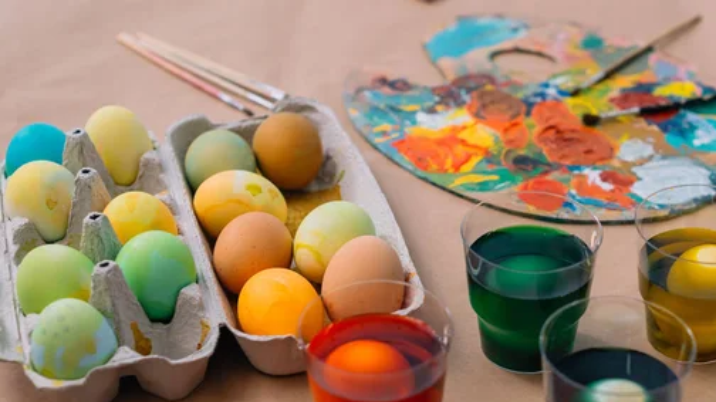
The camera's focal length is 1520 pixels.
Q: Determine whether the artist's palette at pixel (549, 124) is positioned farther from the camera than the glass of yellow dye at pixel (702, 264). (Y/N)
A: Y
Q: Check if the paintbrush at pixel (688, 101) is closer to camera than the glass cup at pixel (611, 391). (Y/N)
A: N
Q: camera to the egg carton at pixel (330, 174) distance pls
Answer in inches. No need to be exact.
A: 40 inches
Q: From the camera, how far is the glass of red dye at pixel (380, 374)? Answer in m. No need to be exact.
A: 0.76 metres
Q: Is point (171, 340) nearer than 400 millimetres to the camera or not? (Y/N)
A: N
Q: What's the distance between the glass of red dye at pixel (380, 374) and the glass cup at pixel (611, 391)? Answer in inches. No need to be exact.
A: 5 inches
